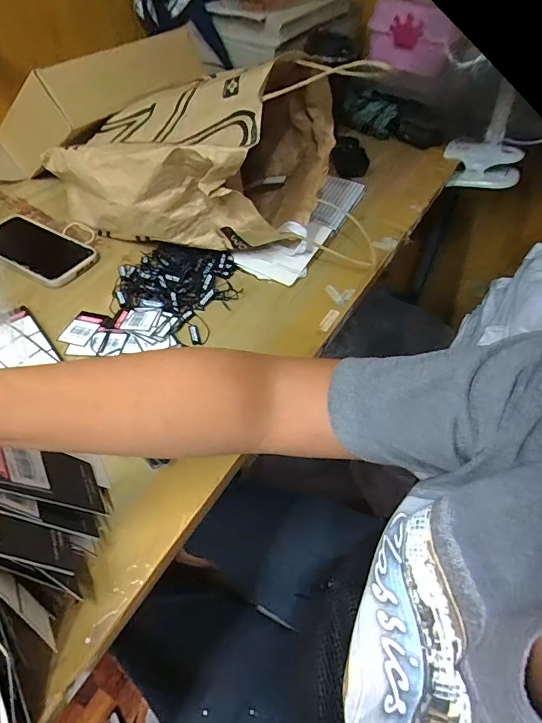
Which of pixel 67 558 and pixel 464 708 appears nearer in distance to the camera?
pixel 464 708

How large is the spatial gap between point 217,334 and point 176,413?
23.7 centimetres

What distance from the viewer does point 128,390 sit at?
0.777 feet

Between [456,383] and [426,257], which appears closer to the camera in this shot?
[456,383]

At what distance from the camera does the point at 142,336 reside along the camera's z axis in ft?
1.49

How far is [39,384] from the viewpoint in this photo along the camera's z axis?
216 millimetres

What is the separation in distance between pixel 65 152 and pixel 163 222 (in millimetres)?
143

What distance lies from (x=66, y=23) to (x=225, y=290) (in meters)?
0.56

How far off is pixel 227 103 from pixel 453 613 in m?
0.49

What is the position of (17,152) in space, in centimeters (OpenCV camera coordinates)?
(-38.9, -32.1, 64.6)

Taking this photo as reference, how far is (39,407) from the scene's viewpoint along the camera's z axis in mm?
214

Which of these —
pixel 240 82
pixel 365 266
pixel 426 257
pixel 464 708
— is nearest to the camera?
pixel 464 708

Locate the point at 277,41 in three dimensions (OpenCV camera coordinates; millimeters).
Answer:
(11, -553, 727)

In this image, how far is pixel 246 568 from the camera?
1.720 feet

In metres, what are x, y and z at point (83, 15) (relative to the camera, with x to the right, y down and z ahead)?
(-0.303, -0.559, 0.681)

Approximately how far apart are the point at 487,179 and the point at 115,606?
857 millimetres

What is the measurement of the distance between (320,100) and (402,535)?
1.734ft

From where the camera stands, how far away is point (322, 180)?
1.845 ft

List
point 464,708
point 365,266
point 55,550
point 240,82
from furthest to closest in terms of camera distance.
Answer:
point 365,266, point 240,82, point 55,550, point 464,708

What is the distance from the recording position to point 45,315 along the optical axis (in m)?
0.48

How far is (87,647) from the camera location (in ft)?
0.94

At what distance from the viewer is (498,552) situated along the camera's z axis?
214 millimetres

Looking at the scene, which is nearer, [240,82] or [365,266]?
[240,82]
